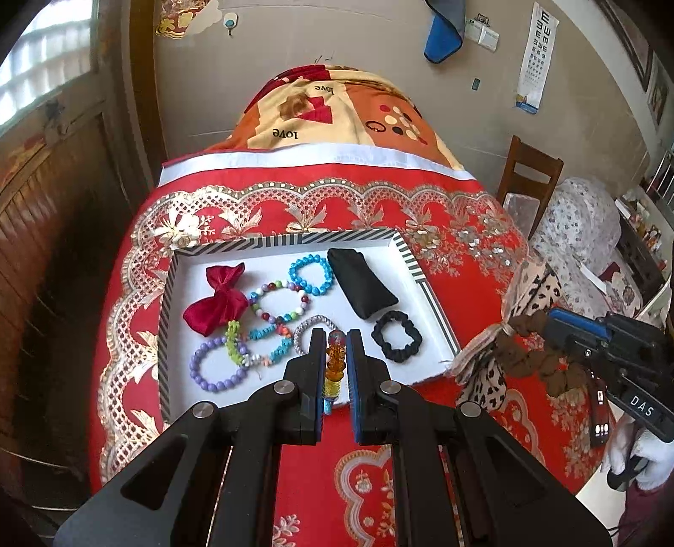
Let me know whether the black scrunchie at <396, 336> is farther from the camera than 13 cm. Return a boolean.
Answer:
True
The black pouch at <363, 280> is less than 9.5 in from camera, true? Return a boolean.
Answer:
False
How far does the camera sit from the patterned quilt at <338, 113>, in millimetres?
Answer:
507 mm
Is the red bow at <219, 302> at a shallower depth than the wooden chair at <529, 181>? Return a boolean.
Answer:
True
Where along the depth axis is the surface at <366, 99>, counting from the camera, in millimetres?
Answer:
586 mm
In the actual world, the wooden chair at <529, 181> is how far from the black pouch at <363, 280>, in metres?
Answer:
1.052 m
